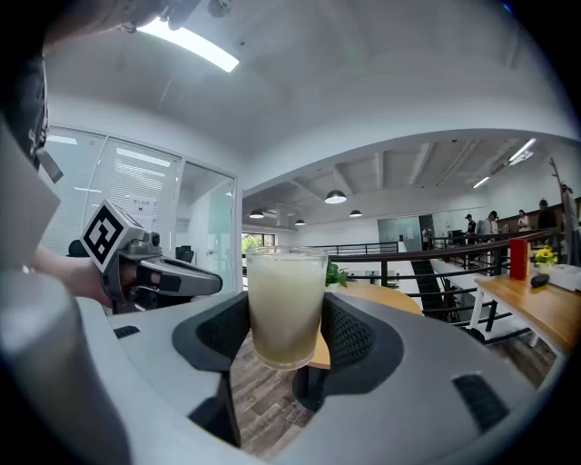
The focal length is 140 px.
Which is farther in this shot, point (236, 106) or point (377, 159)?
point (377, 159)

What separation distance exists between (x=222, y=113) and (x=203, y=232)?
7.505 feet

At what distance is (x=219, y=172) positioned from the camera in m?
2.037

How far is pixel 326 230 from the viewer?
715.5 cm

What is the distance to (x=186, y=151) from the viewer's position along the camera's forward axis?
5.226ft

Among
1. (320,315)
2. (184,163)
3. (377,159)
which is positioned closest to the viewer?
(320,315)

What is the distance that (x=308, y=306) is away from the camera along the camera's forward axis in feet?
0.265

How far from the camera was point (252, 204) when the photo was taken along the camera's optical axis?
631.4 centimetres

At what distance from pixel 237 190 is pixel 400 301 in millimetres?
2582

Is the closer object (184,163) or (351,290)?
(351,290)

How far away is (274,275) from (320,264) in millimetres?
28

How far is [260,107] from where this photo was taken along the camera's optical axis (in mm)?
1983

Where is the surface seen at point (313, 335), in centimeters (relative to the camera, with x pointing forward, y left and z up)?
(8.7, -1.8, -8.0)

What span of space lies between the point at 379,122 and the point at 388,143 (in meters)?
0.302

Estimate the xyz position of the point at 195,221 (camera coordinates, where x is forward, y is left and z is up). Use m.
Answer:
(1.903, 1.461, 0.125)

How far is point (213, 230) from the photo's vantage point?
2.157 m

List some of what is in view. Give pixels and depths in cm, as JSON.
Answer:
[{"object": "cup", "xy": [285, 305], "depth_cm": 7.7}]

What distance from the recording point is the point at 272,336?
0.080 metres
